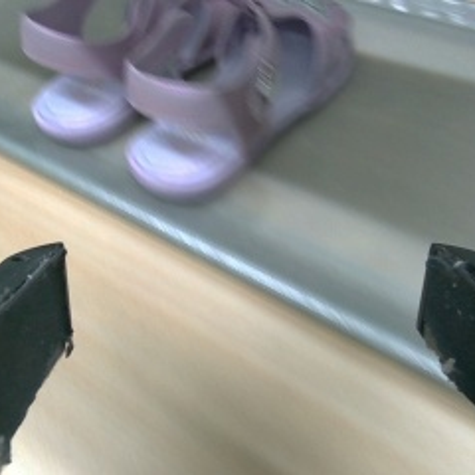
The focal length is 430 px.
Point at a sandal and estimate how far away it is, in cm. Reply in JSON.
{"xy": [200, 115], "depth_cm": 17.8}
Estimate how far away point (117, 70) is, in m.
0.21
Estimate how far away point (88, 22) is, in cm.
30.4
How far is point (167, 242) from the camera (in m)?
0.20
